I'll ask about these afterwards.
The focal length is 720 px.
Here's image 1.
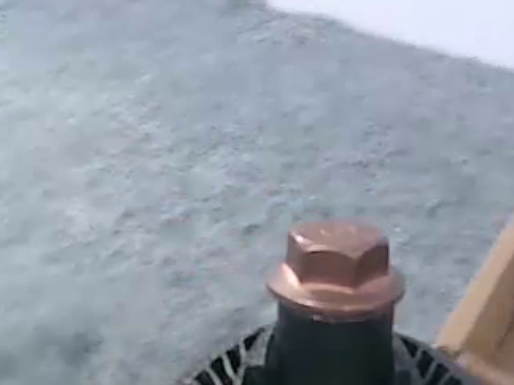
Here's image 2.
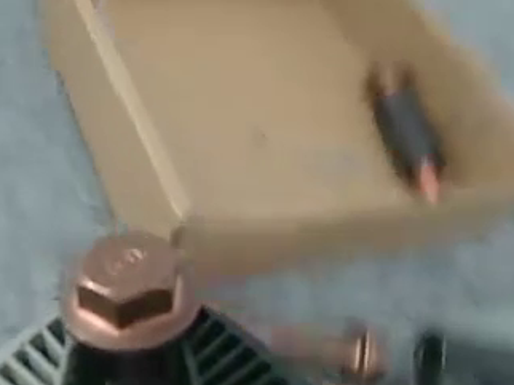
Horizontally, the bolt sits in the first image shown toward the right.
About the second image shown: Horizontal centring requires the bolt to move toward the right.
